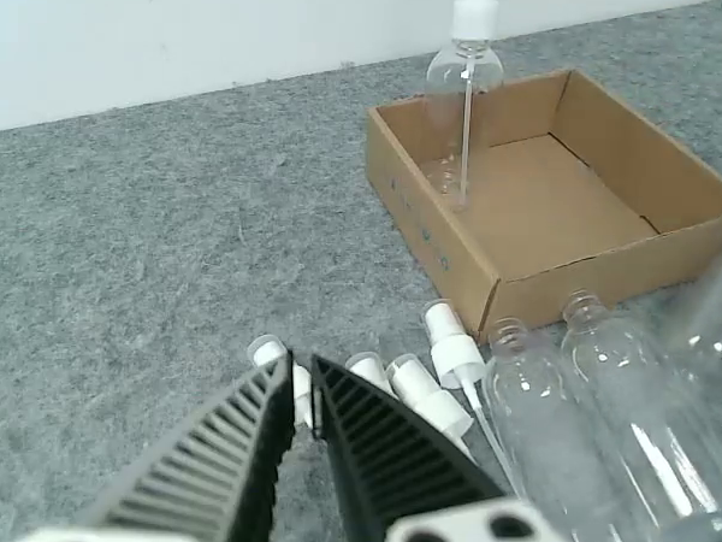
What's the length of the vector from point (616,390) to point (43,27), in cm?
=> about 49.3 cm
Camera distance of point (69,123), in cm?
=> about 46.0 cm
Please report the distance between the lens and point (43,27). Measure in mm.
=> about 443 mm
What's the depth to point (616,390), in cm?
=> about 25.4 cm
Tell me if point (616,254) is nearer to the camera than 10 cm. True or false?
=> false
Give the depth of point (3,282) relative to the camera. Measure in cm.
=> about 33.9 cm
